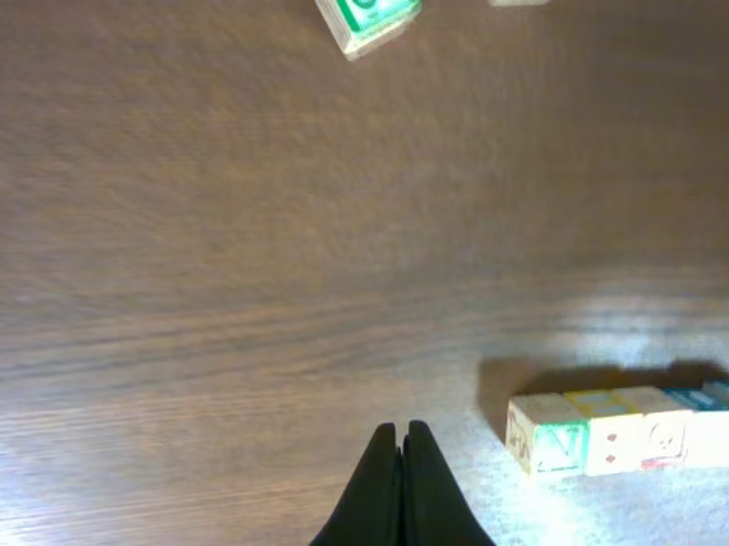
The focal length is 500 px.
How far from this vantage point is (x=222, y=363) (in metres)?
0.230

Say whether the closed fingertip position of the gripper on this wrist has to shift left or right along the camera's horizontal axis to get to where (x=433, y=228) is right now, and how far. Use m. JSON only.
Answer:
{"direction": "right", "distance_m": 0.026}

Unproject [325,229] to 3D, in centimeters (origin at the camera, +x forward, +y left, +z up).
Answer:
(22.6, 1.7, 2.0)

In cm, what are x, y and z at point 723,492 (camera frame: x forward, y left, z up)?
(29.2, -22.8, -14.0)

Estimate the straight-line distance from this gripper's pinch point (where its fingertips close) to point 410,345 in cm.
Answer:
14.8

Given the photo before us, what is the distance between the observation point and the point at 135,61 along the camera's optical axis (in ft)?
0.669

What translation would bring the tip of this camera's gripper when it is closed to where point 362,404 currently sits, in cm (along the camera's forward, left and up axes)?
(14.9, 0.8, -3.1)

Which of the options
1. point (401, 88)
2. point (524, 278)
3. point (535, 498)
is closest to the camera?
point (401, 88)

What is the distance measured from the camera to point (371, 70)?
8.55 inches

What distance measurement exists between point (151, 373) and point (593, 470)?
0.707 feet

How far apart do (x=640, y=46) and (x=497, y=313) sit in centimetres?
15.1

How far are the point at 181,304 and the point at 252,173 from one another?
6.5cm

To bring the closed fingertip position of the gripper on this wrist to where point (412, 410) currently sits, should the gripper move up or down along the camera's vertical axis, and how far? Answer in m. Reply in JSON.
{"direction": "down", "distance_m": 0.036}

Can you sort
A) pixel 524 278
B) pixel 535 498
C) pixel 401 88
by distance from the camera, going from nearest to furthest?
1. pixel 401 88
2. pixel 524 278
3. pixel 535 498

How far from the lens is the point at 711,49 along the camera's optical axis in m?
0.238

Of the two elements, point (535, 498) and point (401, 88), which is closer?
point (401, 88)

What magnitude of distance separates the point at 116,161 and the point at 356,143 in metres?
0.099

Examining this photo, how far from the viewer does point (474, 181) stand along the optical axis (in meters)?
0.233

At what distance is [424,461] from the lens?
77 mm

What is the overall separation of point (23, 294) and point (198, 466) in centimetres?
10.5

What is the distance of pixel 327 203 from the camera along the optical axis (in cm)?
22.5

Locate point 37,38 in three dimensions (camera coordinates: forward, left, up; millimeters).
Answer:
(198, 124, 90)

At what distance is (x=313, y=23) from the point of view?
21.0 cm

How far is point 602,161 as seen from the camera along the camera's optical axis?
24.0 cm

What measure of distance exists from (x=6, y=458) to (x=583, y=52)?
0.320m

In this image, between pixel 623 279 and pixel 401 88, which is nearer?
pixel 401 88
